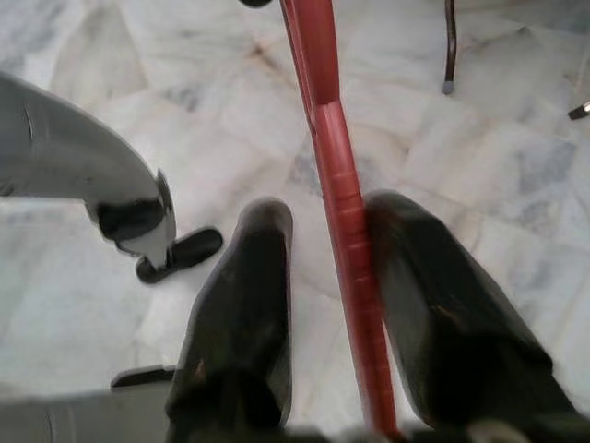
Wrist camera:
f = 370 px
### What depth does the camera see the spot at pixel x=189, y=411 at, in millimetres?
67 millimetres

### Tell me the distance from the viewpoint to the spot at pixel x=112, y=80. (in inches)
35.4 inches

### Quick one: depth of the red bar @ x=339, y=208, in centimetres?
8.9 centimetres

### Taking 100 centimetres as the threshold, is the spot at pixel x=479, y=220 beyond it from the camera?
nope

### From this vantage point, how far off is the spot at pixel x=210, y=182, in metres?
0.809 metres

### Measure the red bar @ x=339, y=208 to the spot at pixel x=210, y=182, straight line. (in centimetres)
75.0 centimetres

